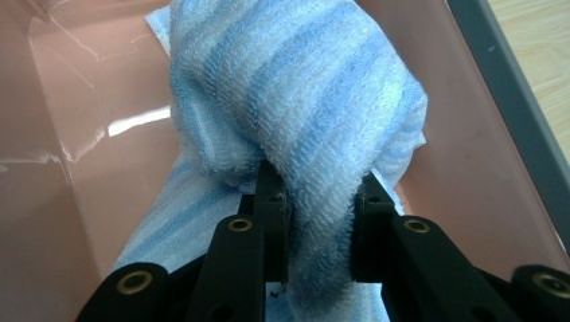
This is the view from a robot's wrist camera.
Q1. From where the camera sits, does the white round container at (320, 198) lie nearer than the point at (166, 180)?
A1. Not in frame

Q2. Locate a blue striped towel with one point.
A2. (296, 101)

